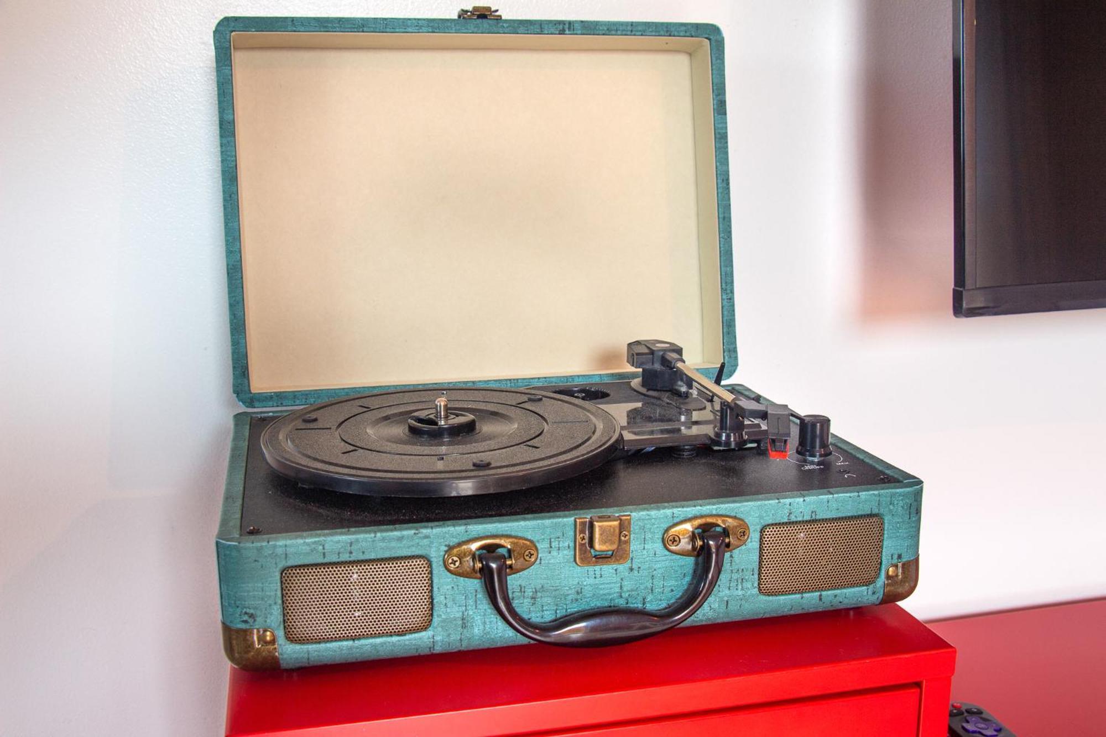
the portable record player at (x=507, y=352) width	38cm
larger of pair the black turntable platter at (x=440, y=442) and the suitcase lid at (x=467, y=199)	The suitcase lid
distance from the portable record player at (x=507, y=352) to the suitcase lid at (x=467, y=199)	10cm
closer to camera (the black turntable platter at (x=440, y=442) vs the portable record player at (x=507, y=352))	The black turntable platter
